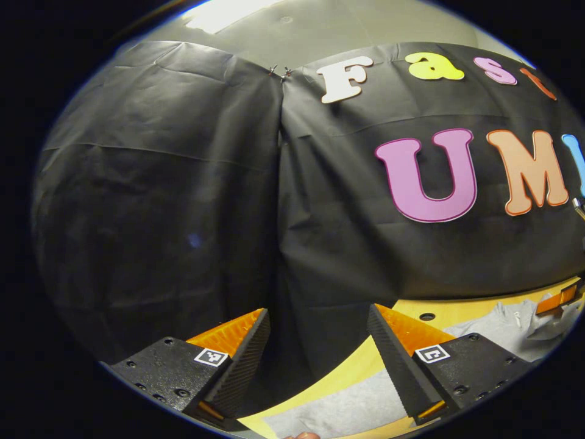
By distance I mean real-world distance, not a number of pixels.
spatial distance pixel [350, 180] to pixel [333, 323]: 629 millimetres
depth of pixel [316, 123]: 695 millimetres
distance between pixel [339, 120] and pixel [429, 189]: 445 millimetres
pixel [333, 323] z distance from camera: 662 millimetres
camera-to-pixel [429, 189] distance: 488 millimetres
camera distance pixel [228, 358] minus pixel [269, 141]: -627 millimetres
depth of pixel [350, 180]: 641 millimetres
